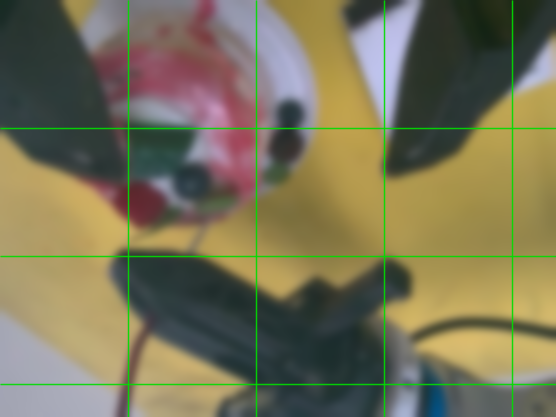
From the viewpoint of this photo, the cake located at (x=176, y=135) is 133 millimeters away.
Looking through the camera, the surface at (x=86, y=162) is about 84 millimeters away.
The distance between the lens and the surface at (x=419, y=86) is 76 millimeters.
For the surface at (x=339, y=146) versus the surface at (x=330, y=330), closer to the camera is the surface at (x=330, y=330).
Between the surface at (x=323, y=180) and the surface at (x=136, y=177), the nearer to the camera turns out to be the surface at (x=136, y=177).
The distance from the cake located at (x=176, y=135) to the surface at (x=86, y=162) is 51 millimeters.
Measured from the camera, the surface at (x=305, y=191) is 238 millimeters away.
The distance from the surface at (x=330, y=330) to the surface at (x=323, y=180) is 108 millimeters.
